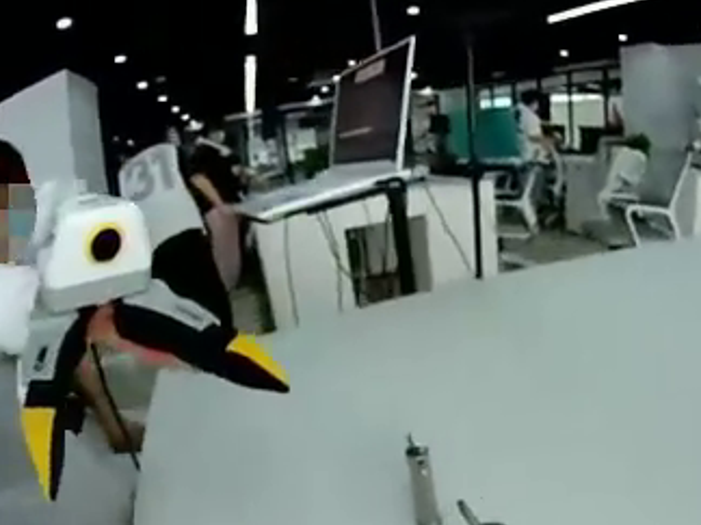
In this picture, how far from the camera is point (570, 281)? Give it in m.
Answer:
About 0.664 m.
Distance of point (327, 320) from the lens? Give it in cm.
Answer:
65.4 cm or so.
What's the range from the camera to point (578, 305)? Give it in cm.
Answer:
It's 56.6 cm away.
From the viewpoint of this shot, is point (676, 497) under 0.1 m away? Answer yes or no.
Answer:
no
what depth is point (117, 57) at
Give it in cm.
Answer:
The depth is 425.2 cm.
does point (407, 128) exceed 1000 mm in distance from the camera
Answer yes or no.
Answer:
no
